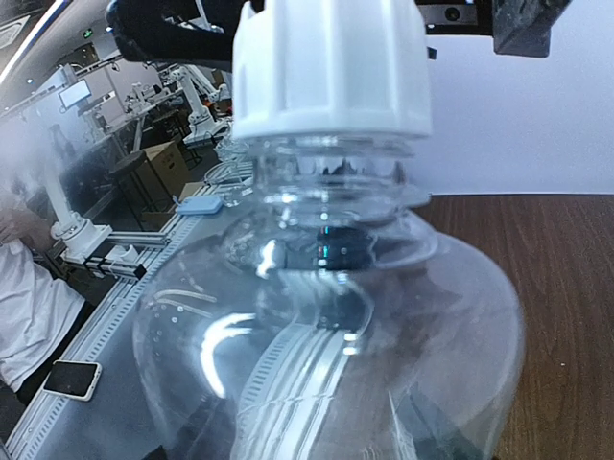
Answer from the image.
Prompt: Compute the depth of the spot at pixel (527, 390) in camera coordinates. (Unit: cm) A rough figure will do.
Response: about 29 cm

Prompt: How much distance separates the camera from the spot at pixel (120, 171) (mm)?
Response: about 2098 mm

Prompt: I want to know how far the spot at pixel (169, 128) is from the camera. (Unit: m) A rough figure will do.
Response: about 3.40 m

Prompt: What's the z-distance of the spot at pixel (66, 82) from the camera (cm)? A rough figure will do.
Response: about 237 cm

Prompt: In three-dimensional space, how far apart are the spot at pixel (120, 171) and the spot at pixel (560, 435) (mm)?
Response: about 2596 mm

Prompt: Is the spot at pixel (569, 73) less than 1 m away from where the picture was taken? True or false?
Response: true

